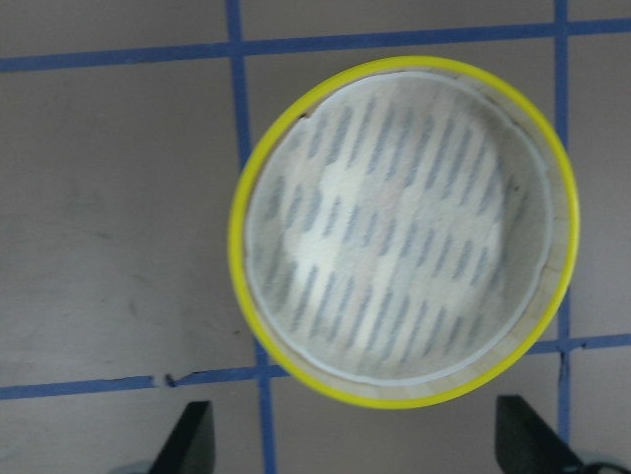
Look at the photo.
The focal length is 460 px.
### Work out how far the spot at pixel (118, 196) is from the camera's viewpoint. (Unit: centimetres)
34 cm

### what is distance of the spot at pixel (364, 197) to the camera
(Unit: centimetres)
34 cm

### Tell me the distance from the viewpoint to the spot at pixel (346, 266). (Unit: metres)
0.35 m

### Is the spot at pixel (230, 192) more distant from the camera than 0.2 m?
yes

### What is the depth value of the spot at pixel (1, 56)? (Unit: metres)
0.32 m

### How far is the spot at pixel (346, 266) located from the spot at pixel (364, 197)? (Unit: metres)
0.05 m

